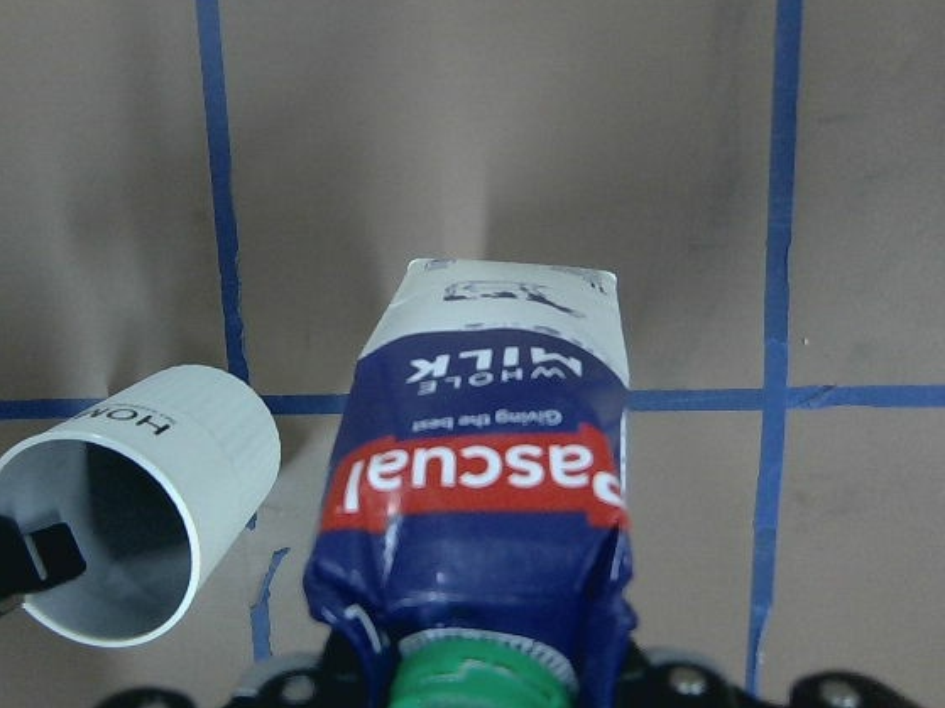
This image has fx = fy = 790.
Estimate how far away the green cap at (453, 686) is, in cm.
11.9
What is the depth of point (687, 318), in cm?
34.5
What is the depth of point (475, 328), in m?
0.184
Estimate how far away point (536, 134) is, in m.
0.335
